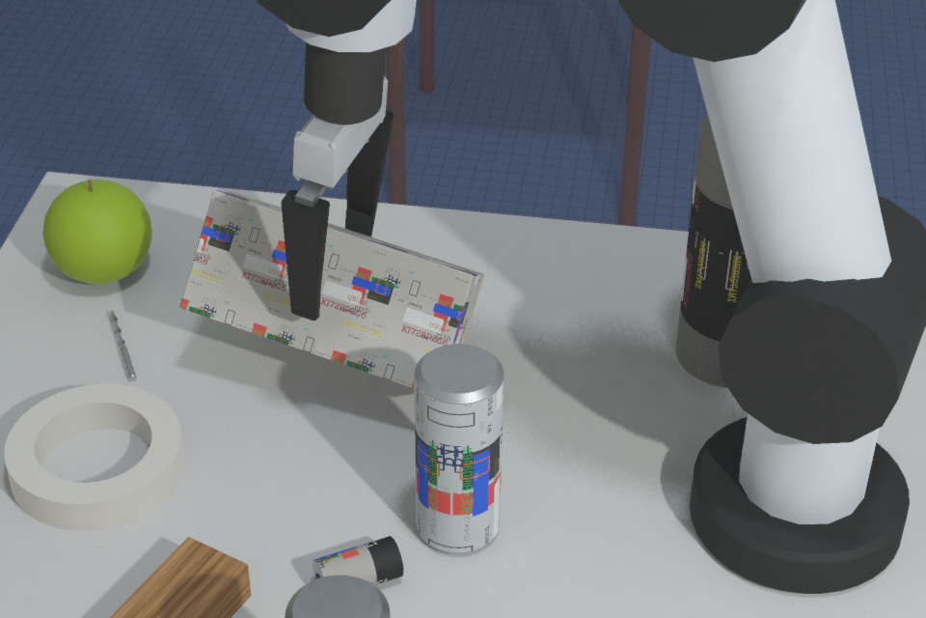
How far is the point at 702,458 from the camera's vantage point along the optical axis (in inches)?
42.44

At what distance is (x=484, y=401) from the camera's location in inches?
38.59

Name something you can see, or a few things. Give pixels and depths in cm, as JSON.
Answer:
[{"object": "can", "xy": [458, 447], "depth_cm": 99.7}]

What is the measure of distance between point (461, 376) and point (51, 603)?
0.945 feet

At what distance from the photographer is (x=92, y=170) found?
289.2cm

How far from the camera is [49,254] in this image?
124.5cm

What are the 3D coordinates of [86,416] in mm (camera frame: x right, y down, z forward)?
(-254, 72, 1137)

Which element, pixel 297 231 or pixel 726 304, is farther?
pixel 726 304

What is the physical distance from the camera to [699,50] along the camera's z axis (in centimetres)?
85.0

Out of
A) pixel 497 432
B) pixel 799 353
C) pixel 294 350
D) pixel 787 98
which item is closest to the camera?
pixel 787 98

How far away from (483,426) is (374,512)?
5.23 inches

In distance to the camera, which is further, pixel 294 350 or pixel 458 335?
pixel 294 350

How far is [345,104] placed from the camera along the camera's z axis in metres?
1.008

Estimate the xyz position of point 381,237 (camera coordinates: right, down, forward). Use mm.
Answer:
(-64, -56, 1319)

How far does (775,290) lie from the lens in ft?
3.045

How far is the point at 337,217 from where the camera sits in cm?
133.9

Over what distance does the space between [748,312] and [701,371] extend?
0.255 meters

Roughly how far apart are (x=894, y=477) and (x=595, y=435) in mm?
200
